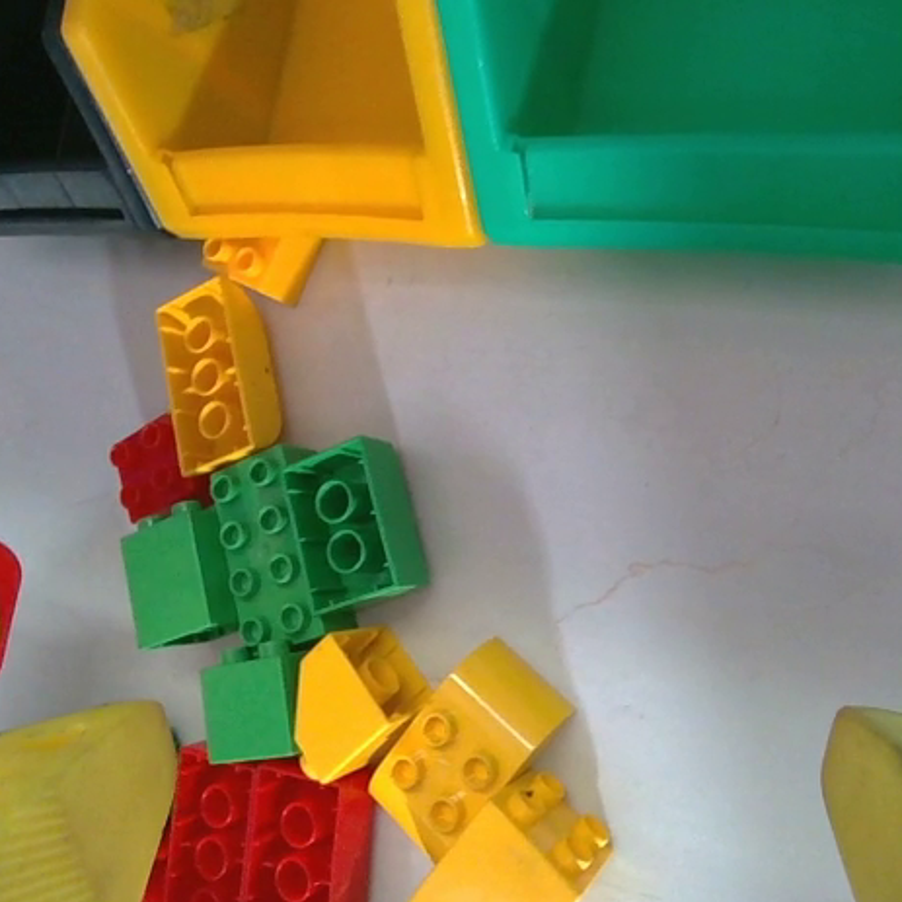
Input: In the camera's view, should the gripper head left or right to get from the green brick at pixel (174,556) to the yellow lego at pixel (482,725)?
Output: right
Input: If I poke the left side of the yellow lego at pixel (482,725), as seen in the image, does it move closer to the green brick at pixel (174,556)?
Output: no
Input: With y measured upward from the image's bottom edge, which of the green brick at pixel (174,556) or the yellow lego at pixel (482,725) comes first when sorting by y ascending?
Output: the yellow lego
Input: If a marble started at the green container at pixel (758,106) and rolled straight toward the right edge of the photo, would it cross the photo's centre line?
Output: no
